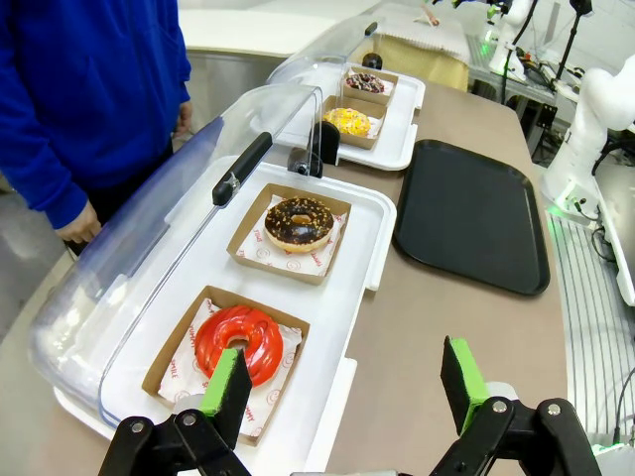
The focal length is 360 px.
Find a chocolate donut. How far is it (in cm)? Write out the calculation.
Position in the image: (299, 225)
Edge pixels: (265, 225), (333, 225)
Size in pixels = 333 - 265 = 68 px
Physical size: about 9.3 cm
Distance from the camera = focal length * physical size / size in pixels = 360 * 9.3 / 68 = 49.2 cm
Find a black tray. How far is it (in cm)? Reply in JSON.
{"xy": [468, 220], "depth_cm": 56.4}
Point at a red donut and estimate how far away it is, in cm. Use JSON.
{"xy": [243, 322], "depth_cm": 36.4}
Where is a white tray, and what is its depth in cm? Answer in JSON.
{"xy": [327, 306], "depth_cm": 43.2}
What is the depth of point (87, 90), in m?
0.44
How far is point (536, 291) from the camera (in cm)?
47.2
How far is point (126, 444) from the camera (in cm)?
7.7
